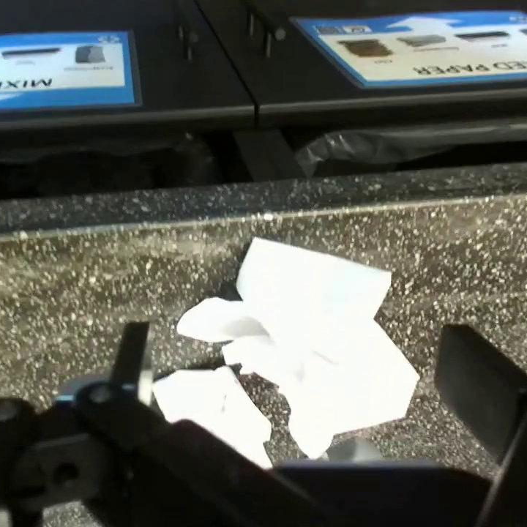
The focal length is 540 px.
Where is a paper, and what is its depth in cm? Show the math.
Position in the image: (323, 351)
Edge pixels: (243, 263), (402, 416)
Size in pixels = √((402 - 243)² + (416 - 263)²) = 221 px
Physical size ≈ 11.2 cm
Distance from the camera = focal length · physical size / size in pixels = 540 · 11.2 / 221 = 27.4 cm
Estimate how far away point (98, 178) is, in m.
0.46
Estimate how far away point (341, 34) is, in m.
0.58
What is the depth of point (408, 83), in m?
0.46
